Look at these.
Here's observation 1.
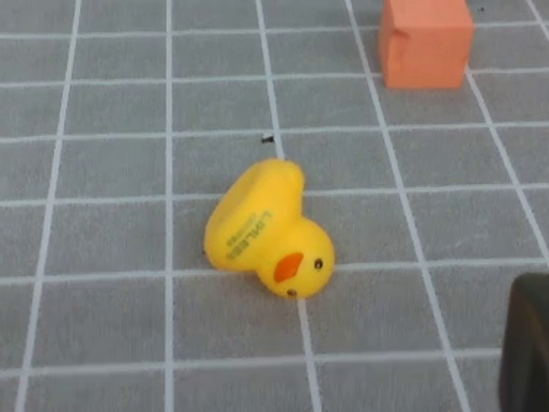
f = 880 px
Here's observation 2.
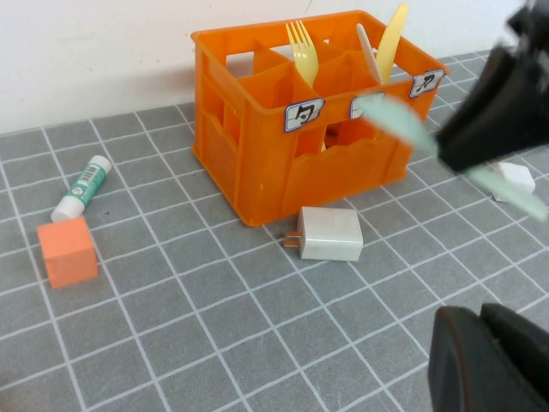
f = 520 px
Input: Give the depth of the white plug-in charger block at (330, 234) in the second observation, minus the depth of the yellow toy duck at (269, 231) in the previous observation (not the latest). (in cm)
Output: 14.1 centimetres
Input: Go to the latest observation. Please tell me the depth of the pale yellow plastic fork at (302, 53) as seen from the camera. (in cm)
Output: 49.2 centimetres
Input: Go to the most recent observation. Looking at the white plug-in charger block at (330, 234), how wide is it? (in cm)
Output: 7.0 centimetres
